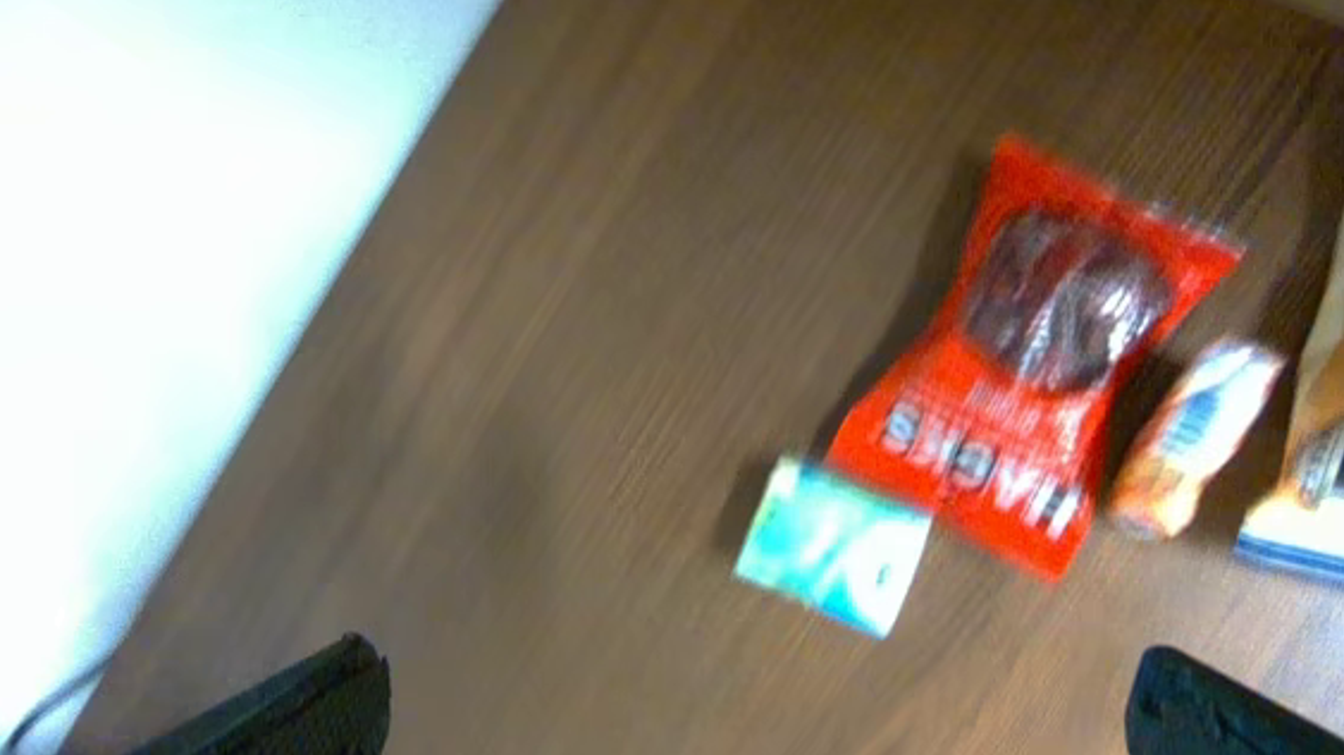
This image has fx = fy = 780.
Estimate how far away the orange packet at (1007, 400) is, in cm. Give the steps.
True span ≈ 15.5 cm
Endpoints: (944, 516), (1117, 200)
Span in pixels = √((1117 − 944)² + (516 − 200)²) = 360 px
Distance = focal length × true span ÷ span in pixels = 780 × 15.5 ÷ 360 = 33.6 cm
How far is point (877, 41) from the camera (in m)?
0.395
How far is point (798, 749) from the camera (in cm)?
36.4
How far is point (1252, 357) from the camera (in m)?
0.282
